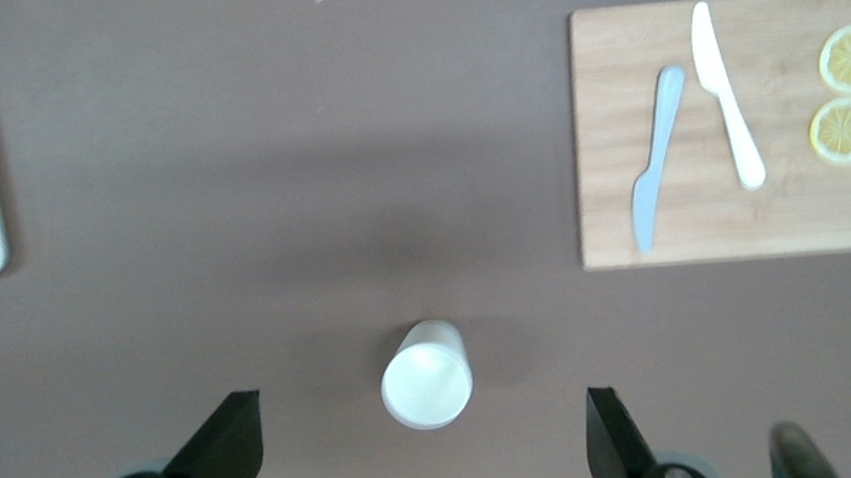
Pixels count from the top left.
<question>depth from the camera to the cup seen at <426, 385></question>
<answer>Approximately 497 mm</answer>
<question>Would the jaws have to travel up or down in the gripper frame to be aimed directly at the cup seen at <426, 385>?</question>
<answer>Down</answer>
